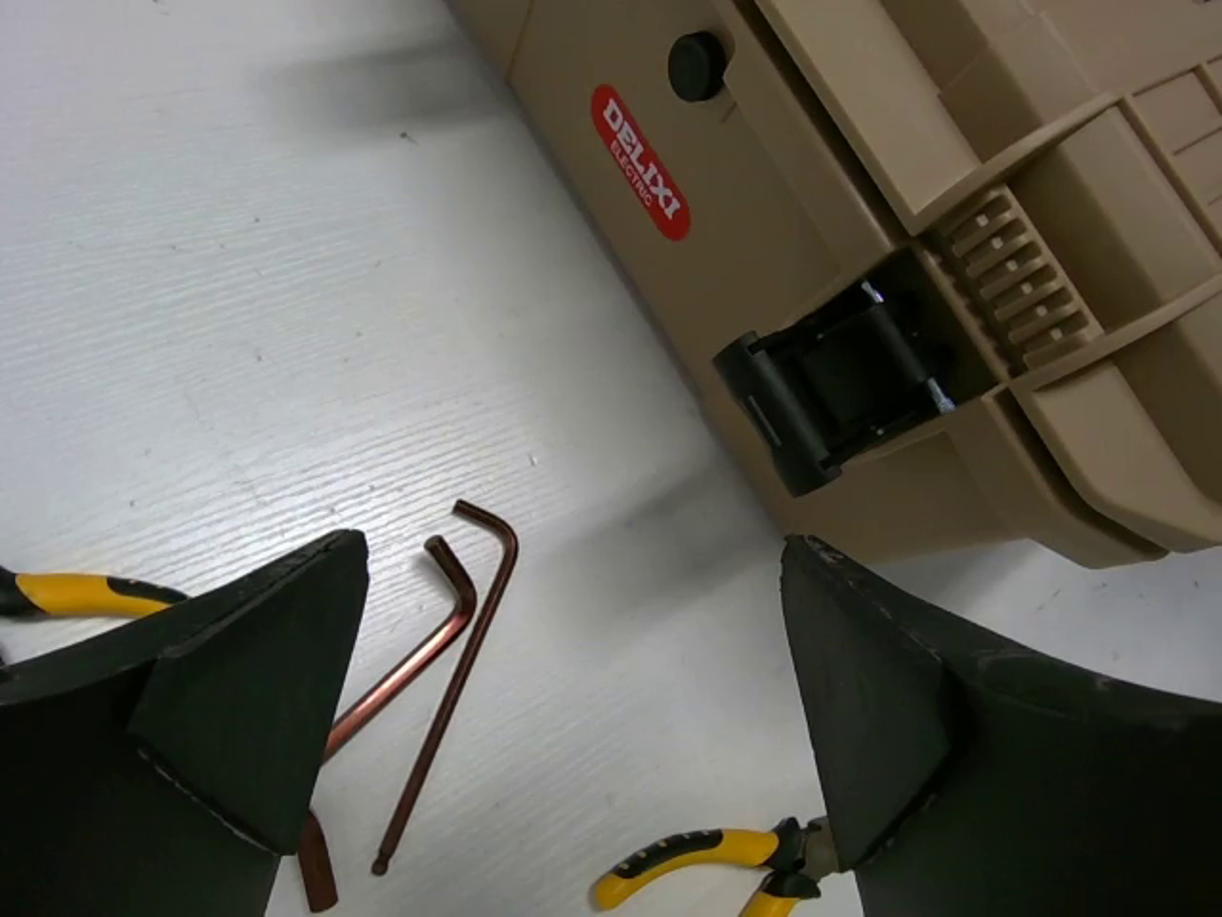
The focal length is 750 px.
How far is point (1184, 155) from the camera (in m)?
0.201
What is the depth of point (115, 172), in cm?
32.1
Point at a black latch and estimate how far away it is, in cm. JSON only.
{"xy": [842, 381], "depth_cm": 23.2}
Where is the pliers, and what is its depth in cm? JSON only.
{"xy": [799, 854], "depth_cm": 32.7}
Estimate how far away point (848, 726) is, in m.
0.109
